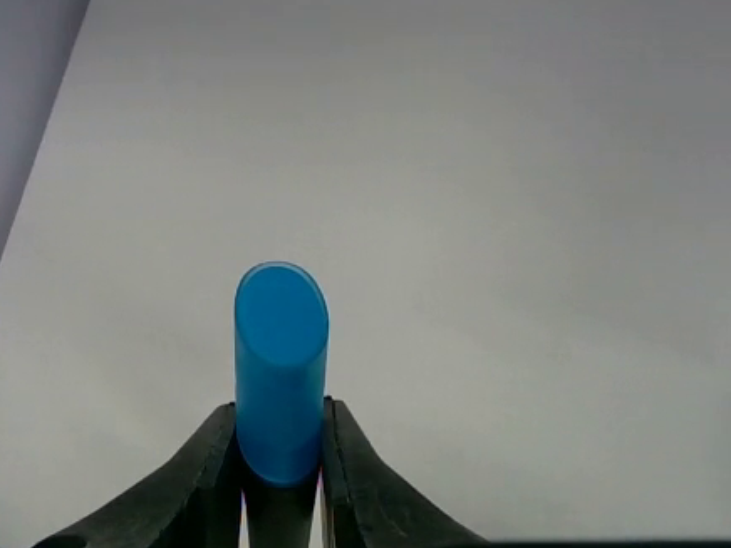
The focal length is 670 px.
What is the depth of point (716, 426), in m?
0.255
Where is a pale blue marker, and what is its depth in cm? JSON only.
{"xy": [282, 319], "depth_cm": 10.5}
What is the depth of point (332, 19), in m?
0.428
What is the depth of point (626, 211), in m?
0.291
